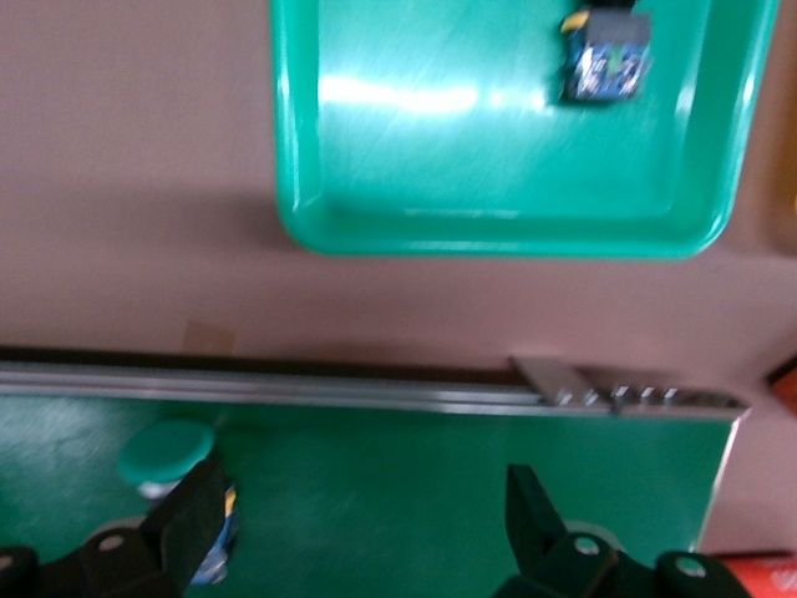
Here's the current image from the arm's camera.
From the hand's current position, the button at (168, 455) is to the left.
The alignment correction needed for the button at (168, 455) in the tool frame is 10.1 cm to the left and 2.2 cm down.
